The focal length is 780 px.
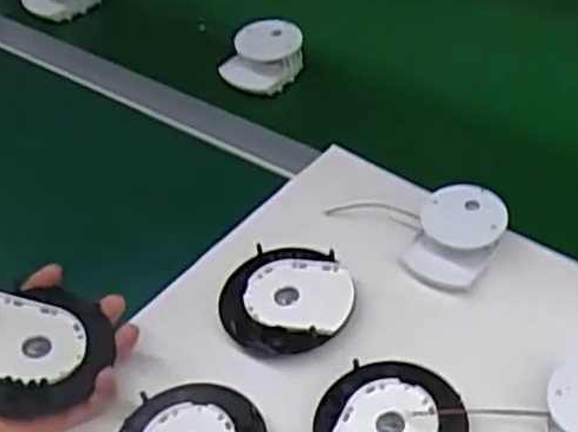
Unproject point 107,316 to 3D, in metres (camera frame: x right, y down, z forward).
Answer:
(-0.127, 0.072, 0.566)

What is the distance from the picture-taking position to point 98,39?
891 millimetres

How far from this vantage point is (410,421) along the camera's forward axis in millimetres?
481

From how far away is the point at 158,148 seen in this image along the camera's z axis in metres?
0.75

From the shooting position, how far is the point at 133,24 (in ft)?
2.89

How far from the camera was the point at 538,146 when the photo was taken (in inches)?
35.54

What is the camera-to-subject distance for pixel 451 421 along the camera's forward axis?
0.48 m

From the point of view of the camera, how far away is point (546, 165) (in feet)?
3.01

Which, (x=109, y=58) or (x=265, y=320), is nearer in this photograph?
(x=265, y=320)

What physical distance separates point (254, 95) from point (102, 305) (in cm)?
30.2

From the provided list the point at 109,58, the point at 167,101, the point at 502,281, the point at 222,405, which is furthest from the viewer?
the point at 109,58

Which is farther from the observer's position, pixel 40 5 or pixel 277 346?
pixel 40 5

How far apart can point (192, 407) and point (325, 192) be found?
0.22 meters

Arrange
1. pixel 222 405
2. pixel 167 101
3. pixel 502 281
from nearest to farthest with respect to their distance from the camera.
pixel 222 405
pixel 502 281
pixel 167 101

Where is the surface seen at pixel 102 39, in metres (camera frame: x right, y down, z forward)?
(-0.197, -0.187, 0.887)

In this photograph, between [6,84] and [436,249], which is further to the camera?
[6,84]

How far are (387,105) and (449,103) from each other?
0.07m

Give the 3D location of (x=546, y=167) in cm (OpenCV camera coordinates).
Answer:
(31.0, -5.9, 92.0)

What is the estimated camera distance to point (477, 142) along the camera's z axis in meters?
0.89

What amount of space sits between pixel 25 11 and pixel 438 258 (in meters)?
0.58

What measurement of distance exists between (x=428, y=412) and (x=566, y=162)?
52.7 centimetres

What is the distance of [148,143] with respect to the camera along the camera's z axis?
75.6cm

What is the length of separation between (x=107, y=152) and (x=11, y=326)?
26.6cm
